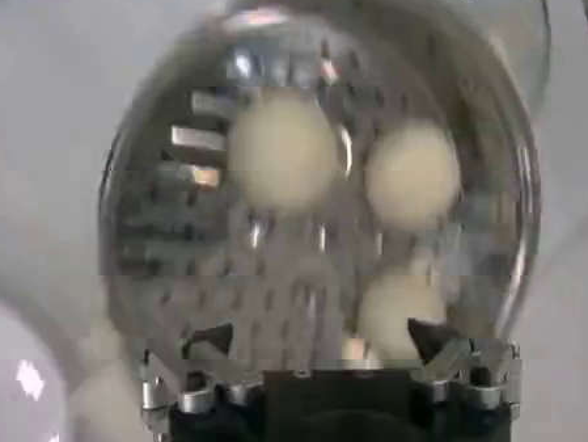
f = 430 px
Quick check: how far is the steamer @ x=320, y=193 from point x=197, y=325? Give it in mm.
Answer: Around 124 mm, point to point.
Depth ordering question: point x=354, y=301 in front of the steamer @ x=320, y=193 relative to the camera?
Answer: nope
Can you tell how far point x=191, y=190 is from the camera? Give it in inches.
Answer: The depth is 11.1 in.
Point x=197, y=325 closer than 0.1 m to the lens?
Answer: nope
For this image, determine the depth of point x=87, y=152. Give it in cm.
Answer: It's about 38.9 cm away.
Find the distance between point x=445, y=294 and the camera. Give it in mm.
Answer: 351 mm or so.
